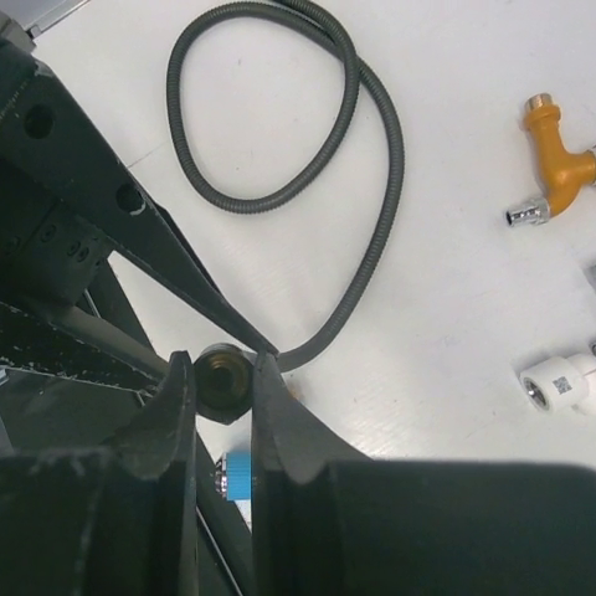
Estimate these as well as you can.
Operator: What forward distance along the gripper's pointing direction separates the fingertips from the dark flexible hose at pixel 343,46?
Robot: 39.2 centimetres.
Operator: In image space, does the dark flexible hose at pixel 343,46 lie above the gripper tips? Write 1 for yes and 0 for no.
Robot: 1.
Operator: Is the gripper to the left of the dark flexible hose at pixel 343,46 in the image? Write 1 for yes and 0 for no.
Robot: 1
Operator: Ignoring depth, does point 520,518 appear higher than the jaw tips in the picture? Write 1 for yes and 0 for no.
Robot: 0.
